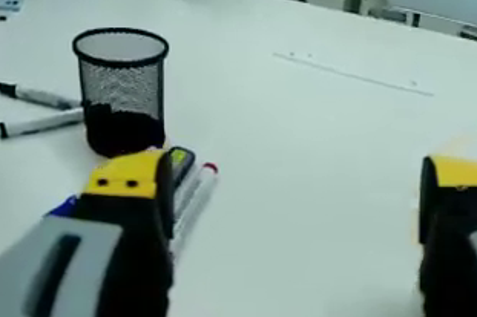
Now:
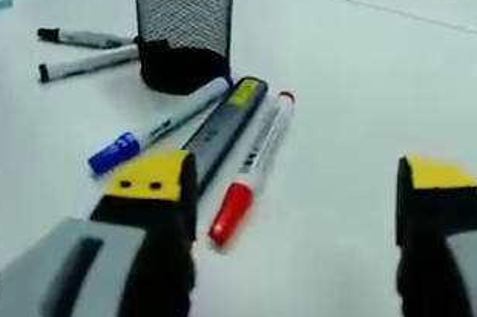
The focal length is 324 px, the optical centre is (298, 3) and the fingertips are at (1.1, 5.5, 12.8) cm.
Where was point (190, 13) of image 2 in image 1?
[127, 87]
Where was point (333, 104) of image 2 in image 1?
[259, 171]
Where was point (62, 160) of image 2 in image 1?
[21, 213]
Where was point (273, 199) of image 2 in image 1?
[192, 264]
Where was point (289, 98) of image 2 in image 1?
[212, 170]
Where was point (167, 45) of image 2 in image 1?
[110, 109]
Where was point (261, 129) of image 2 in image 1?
[183, 200]
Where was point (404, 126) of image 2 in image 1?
[321, 196]
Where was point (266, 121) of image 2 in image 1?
[188, 193]
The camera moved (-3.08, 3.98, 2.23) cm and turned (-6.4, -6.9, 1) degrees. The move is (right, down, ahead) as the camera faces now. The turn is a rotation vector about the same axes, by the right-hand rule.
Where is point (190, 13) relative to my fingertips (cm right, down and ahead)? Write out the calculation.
In image 1: (127, 87)
Lens distortion: too large to triangulate
Estimated depth ≈ 21.7 cm
Right of the camera ≈ -7.5 cm
Down from the camera ≈ 0.7 cm
Offset = (right, down, depth) − fingertips = (-7.5, 0.7, 21.7) − (1.1, 5.5, 12.8) = (-8.6, -4.8, 8.9) cm
Between the fingers? no
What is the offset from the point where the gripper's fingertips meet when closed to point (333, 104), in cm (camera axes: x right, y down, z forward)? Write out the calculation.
In image 1: (259, 171)
Lens distortion: too large to triangulate
Estimated depth ≈ 24.9 cm
Right of the camera ≈ 2.8 cm
Down from the camera ≈ 8.1 cm
Offset = (right, down, depth) − fingertips = (2.8, 8.1, 24.9) − (1.1, 5.5, 12.8) = (1.7, 2.6, 12.1) cm
Between the fingers? no
